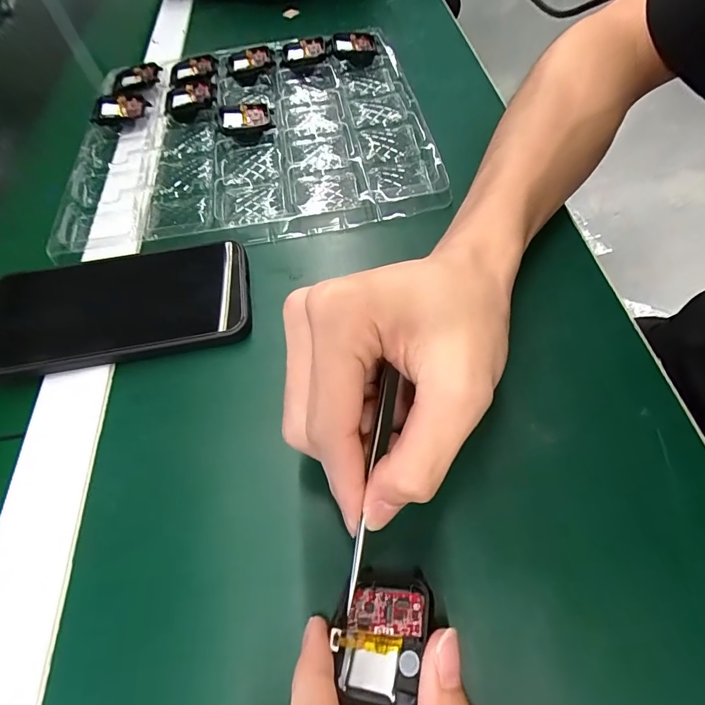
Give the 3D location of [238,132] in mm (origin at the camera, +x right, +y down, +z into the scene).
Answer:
(-94, -181, 337)

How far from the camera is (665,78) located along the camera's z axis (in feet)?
0.963

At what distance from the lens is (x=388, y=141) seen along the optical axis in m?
0.333

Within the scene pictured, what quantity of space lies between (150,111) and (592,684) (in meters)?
0.499

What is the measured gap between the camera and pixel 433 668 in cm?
13.3

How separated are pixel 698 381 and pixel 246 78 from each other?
1.608 ft

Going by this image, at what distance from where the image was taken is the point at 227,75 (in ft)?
1.290

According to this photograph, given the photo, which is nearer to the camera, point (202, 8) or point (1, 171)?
point (202, 8)

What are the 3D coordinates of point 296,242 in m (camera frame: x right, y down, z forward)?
(-0.039, -0.077, 0.285)

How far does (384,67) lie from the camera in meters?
0.385

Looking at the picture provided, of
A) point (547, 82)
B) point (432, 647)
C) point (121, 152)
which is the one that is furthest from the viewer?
point (121, 152)

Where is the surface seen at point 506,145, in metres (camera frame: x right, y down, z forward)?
(0.091, -0.122, 0.241)

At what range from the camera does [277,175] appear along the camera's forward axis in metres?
0.320

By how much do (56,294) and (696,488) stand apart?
366 mm

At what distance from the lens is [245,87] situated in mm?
393

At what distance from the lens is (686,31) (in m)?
0.268

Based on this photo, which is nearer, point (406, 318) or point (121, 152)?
point (406, 318)

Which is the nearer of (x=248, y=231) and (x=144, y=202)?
(x=248, y=231)

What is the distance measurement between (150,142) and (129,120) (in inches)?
1.18

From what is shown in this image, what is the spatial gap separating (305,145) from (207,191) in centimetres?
9.0

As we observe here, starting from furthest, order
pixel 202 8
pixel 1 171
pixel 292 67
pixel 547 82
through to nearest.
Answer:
pixel 1 171
pixel 202 8
pixel 292 67
pixel 547 82

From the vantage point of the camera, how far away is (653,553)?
0.180 m

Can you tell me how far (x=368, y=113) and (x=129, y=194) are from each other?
0.678ft
